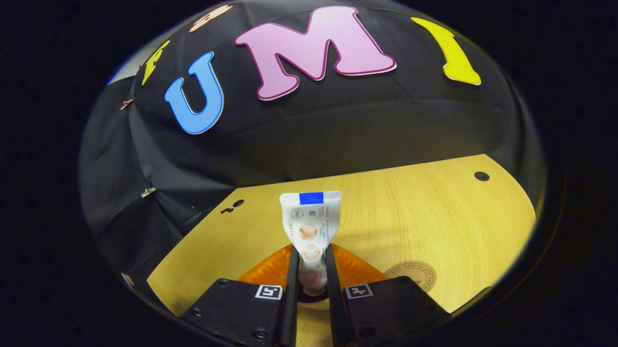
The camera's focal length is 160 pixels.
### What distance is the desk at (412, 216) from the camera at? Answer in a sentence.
The range from the camera to the desk at (412, 216) is 9.9 inches.

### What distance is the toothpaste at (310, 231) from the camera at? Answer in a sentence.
The range from the camera to the toothpaste at (310, 231) is 4.9 inches.

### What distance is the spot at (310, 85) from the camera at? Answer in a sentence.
The range from the camera to the spot at (310, 85) is 13.3 inches.

